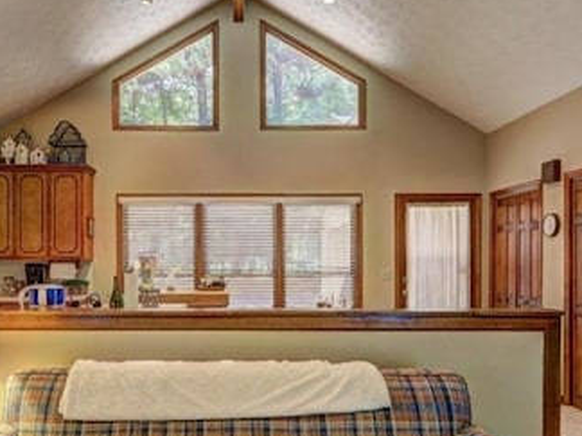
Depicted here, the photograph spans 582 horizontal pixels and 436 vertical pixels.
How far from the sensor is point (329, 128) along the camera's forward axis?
269 inches

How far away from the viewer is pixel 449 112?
6.95 metres

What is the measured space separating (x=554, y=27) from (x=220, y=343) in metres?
3.57

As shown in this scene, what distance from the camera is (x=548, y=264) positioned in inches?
224

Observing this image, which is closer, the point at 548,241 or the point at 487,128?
the point at 548,241

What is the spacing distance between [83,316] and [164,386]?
0.65m

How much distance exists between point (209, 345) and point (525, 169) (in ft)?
14.5

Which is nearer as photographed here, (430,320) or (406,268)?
(430,320)

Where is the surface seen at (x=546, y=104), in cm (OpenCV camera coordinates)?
(230, -100, 581)

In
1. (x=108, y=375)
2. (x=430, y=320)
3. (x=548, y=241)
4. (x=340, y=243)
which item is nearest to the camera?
(x=108, y=375)

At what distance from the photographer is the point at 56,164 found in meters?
6.17

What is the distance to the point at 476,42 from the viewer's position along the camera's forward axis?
5387 mm

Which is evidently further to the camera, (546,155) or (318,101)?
(318,101)

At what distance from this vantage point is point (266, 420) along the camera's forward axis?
227 cm

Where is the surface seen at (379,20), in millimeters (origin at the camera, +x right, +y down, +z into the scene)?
(783, -1768, 5737)

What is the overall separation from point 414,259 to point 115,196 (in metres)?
3.39

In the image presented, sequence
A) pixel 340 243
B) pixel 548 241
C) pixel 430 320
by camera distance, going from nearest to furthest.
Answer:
1. pixel 430 320
2. pixel 548 241
3. pixel 340 243

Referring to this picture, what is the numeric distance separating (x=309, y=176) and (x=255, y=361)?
4.31 m

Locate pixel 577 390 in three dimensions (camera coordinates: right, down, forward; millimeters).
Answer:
(2434, 1489, 5279)

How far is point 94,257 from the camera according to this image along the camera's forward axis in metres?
6.43

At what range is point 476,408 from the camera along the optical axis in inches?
113

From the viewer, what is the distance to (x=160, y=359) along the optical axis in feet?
8.93

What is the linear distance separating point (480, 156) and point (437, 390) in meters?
5.01
